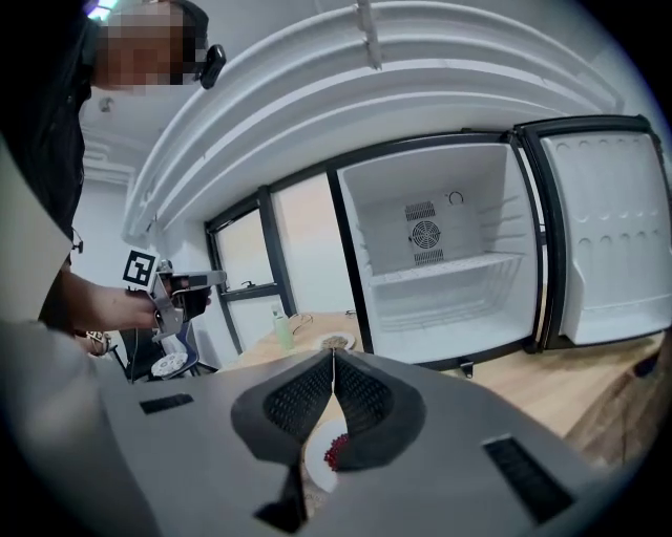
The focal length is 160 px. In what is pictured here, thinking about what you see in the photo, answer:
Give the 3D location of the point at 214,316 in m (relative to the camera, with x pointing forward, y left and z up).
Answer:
(1.431, 1.300, -0.474)

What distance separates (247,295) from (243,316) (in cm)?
28.5

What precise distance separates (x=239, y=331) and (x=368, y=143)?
7.086ft

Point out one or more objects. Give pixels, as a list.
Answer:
- red plate (334,453)

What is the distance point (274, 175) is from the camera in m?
1.098

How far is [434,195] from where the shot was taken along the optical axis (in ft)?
1.327

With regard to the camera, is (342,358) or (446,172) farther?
(446,172)

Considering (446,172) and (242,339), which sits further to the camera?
(242,339)

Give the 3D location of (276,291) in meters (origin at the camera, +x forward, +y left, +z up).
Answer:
(1.310, 0.508, -0.163)

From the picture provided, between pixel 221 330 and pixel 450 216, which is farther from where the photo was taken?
pixel 221 330

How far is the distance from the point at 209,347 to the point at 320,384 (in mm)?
2010

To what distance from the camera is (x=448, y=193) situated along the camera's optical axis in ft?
1.278

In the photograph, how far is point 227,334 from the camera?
151.8cm

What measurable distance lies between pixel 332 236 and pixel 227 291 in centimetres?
131.7

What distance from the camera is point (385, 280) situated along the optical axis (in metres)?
0.325

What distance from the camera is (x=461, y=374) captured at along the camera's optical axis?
251 mm

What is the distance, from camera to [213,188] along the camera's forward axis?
1049 mm

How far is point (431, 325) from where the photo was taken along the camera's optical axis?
39.2cm
